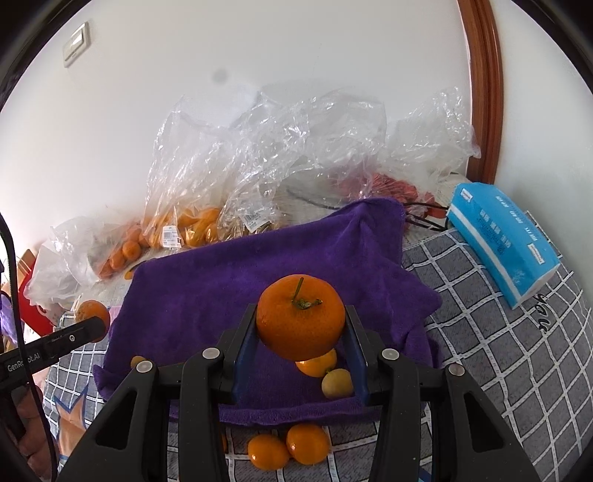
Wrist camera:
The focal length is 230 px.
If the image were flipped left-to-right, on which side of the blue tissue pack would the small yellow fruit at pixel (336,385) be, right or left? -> right
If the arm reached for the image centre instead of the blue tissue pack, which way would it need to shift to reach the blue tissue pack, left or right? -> right
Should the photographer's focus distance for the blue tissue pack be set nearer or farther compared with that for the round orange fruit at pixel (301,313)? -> farther
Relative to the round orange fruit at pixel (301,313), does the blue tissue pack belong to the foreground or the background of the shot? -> the background
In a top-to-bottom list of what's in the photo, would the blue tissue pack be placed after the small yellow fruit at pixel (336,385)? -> no
